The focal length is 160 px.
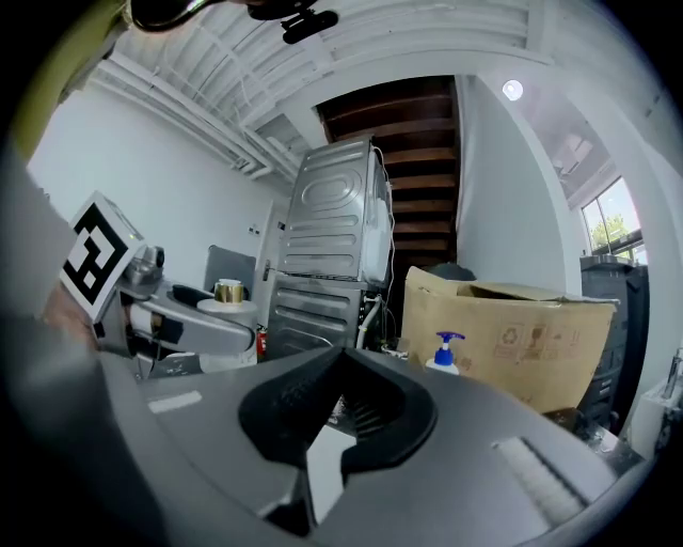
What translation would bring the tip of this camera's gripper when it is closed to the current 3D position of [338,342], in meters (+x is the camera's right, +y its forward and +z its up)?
(-0.017, 0.526, -0.242)

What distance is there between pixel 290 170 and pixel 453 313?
222.8cm

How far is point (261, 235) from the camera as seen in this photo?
2273mm

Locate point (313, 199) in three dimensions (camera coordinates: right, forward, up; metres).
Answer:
(-0.168, 0.817, 0.382)

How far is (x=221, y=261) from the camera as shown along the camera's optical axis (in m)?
1.581

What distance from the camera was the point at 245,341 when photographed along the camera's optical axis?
0.412 feet

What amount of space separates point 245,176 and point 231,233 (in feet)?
2.797

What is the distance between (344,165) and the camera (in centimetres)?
77.8

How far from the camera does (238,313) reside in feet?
0.445

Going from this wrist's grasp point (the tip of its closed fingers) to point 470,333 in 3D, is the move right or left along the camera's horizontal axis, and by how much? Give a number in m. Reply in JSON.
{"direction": "right", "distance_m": 0.241}

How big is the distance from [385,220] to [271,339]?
87.9cm

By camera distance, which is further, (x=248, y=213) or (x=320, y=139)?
(x=248, y=213)

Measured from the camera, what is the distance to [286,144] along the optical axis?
172.9cm

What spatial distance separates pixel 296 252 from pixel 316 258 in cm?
13.1

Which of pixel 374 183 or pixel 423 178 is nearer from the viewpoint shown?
pixel 374 183

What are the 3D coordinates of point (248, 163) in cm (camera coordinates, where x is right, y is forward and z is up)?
(-127.6, 172.8, 141.1)

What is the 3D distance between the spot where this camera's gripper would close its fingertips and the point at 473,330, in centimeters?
28.8

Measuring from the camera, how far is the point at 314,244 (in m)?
0.764

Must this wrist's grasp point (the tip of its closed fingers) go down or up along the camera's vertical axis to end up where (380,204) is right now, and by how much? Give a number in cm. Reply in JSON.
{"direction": "up", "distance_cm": 40.1}

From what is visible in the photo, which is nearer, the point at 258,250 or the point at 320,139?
the point at 320,139

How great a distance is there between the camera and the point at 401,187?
4.950ft

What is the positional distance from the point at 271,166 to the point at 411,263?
2.277m

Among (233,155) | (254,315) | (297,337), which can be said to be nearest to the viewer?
(254,315)

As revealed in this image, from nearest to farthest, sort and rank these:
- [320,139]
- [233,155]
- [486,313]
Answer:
1. [486,313]
2. [320,139]
3. [233,155]

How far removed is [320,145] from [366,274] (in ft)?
5.311

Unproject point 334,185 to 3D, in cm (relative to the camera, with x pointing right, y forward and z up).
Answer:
(-5.2, 77.8, 44.0)

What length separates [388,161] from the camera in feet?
4.525
